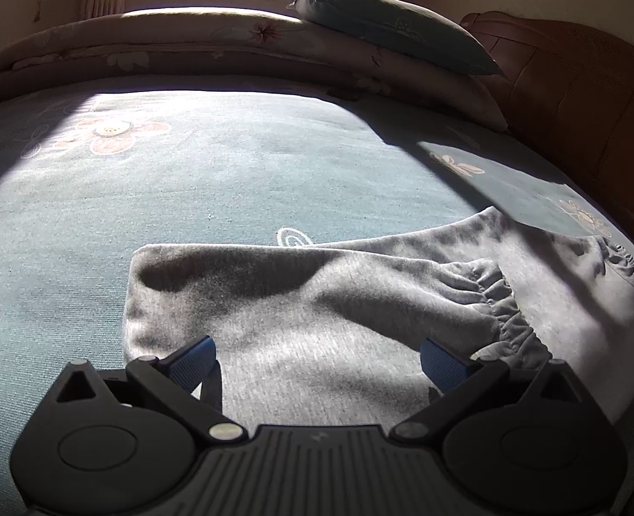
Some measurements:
(1) Give me the range from the camera to pixel 275,252.
Solution: The camera depth at pixel 275,252 is 18.5cm.
(2) Camera distance of pixel 368,298?
Solution: In this image, the depth of pixel 368,298 is roughly 17.9cm.
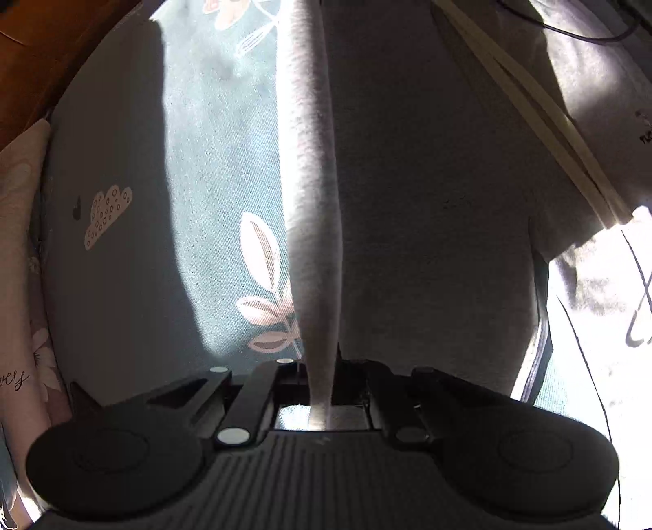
(3) Give me the range from the camera to pixel 173,336.
Solution: The camera depth at pixel 173,336 is 25.9cm.
(4) Camera distance of pixel 205,196?
Solution: In this image, the depth of pixel 205,196 is roughly 23.9cm.
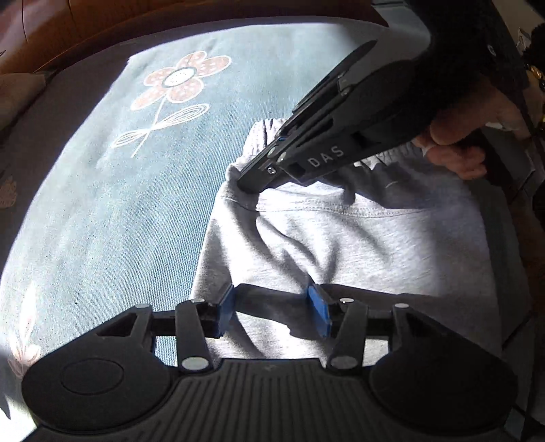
(5) Give me the range from the camera to pixel 261,238.
Solution: The camera depth at pixel 261,238 is 16.1cm.
(6) Camera distance of pixel 263,317?
Solution: In this image, the depth of pixel 263,317 is roughly 14.3cm.
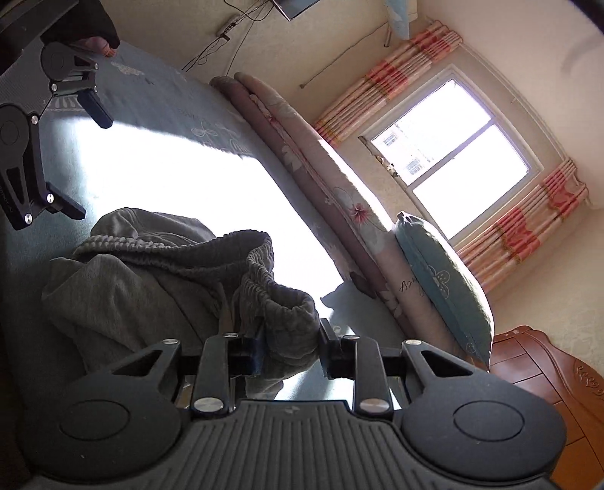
(7) Give me the range from the camera to pixel 473,243.
Solution: The camera depth at pixel 473,243 is 202.0cm.
(8) Camera distance of pixel 401,253?
Solution: In this image, the depth of pixel 401,253 is roughly 98.4cm.
